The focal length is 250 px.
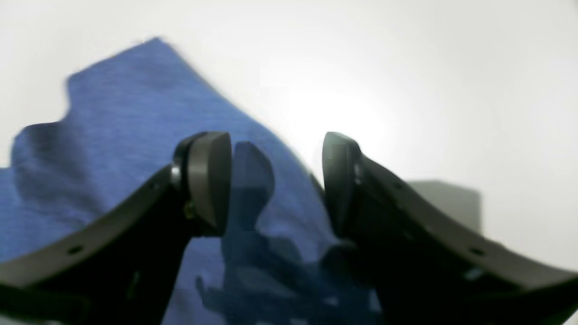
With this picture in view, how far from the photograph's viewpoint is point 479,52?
0.308 feet

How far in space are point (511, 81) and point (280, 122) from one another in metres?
0.092

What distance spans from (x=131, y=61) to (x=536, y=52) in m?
0.204

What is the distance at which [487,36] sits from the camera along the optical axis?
0.093m

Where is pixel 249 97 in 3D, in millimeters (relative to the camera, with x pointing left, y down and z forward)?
(20, -34, 127)

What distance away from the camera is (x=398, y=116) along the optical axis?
10.3 cm

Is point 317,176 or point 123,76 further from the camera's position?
point 123,76

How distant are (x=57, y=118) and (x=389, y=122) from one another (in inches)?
9.06

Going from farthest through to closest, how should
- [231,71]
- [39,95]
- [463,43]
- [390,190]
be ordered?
[39,95] → [231,71] → [463,43] → [390,190]

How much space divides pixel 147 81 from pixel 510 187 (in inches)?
7.42

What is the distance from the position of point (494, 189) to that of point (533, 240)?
21 millimetres

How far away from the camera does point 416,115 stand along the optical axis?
0.330ft

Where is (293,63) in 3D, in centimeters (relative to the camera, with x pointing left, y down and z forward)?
(-0.2, -4.8, 12.0)

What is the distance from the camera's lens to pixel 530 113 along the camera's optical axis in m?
0.088

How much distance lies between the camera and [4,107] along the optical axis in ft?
0.691

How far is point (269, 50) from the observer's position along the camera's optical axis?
0.124m

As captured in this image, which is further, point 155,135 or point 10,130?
point 10,130

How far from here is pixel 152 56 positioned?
0.151 m

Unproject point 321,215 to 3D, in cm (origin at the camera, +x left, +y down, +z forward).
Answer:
(-1.3, 2.2, 10.2)

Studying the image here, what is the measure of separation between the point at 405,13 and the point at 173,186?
0.372 ft

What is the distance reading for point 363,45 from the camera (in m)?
0.109

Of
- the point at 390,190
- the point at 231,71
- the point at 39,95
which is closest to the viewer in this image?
the point at 390,190
